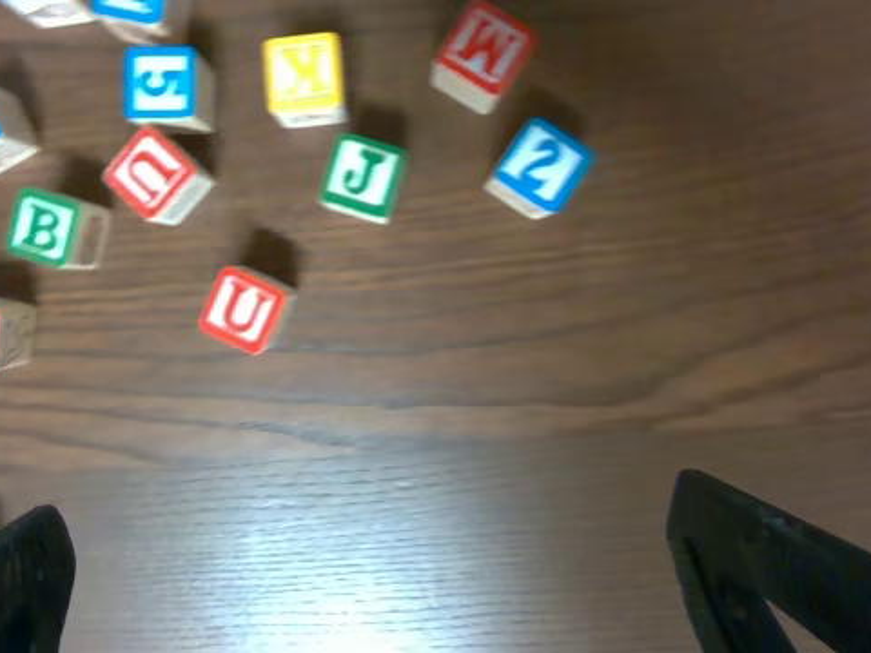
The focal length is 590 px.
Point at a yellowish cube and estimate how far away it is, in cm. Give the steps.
Pixel: (302, 57)
Endpoints: (265, 85), (341, 76)
Size in pixels = √((341 - 265)² + (85 - 76)²) = 77 px
True size ≈ 3.2 cm
Distance from the camera = focal length × true size / size in pixels = 590 × 3.2 / 77 = 24.5 cm
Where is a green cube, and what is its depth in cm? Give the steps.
Pixel: (365, 169)
Endpoints: (353, 214), (374, 140)
Size in pixels = √((374 - 353)² + (214 - 140)²) = 77 px
True size ≈ 3.1 cm
Distance from the camera = focal length × true size / size in pixels = 590 × 3.1 / 77 = 23.8 cm
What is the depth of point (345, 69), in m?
0.272
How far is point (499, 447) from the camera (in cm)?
28.1
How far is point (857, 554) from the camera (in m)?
0.066
